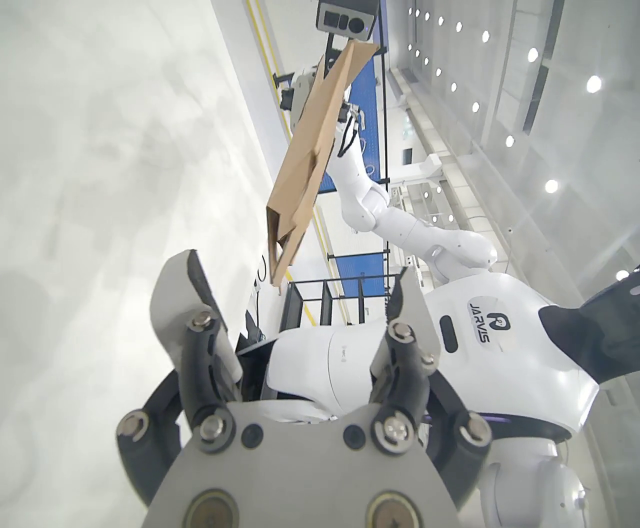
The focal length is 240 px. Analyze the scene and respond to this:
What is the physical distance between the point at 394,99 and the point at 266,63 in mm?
4430

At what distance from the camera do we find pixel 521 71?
10.643ft

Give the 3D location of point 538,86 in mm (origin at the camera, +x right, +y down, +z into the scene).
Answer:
(3323, -2598, 3047)

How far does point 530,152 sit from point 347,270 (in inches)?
133.18

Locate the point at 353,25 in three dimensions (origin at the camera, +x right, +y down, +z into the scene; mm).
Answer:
(54, -276, 255)

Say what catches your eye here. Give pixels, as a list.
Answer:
- carton (310, 150)

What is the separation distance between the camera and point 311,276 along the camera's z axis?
10.585 ft

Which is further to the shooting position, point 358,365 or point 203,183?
point 358,365

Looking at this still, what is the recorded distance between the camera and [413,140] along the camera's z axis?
18.038ft

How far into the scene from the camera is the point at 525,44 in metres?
3.045

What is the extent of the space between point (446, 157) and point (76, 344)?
6.332m

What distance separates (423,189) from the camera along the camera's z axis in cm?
557.7

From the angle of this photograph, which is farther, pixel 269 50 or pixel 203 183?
pixel 269 50

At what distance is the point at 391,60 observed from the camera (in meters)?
5.499

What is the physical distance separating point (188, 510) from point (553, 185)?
4924 mm

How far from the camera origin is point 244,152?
0.576 metres

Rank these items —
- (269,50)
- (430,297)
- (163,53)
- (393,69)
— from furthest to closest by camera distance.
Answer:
(393,69) → (269,50) → (430,297) → (163,53)

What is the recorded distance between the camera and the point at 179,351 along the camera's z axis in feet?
0.261
